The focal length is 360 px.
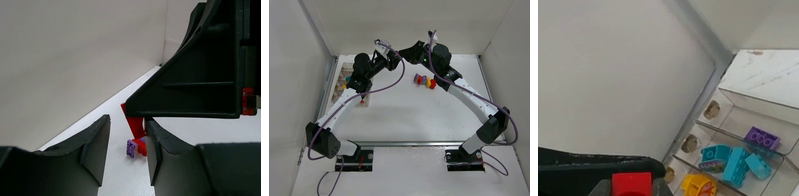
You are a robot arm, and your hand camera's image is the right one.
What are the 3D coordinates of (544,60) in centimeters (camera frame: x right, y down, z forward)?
(-23.1, -7.0, 67.8)

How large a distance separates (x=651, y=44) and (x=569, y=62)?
0.195 metres

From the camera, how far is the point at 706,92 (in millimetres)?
930

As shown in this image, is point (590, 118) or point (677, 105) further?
point (677, 105)

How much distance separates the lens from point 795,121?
0.608 metres

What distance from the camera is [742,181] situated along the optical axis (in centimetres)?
61.5

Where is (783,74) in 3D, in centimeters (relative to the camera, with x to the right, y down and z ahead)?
(21.8, -4.4, 71.1)

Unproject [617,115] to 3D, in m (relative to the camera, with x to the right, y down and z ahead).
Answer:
(-0.111, 0.038, 0.786)

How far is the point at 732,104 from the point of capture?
0.749 metres

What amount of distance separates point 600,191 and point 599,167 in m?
0.044

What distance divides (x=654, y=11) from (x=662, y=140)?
0.293m

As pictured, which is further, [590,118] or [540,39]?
[590,118]

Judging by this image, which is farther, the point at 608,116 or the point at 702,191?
the point at 608,116

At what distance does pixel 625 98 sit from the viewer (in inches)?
31.22

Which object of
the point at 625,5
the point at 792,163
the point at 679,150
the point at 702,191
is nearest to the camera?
the point at 792,163

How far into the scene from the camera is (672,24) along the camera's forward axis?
0.847 m

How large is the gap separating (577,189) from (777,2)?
1.848ft

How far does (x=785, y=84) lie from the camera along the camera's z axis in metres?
0.693

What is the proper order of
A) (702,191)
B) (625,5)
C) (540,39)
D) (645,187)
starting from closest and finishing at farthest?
(645,187)
(702,191)
(540,39)
(625,5)

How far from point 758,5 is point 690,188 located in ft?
1.142

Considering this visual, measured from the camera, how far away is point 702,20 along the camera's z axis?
84.2 cm

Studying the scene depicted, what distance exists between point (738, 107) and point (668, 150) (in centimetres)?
23.1

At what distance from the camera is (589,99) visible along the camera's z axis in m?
0.741
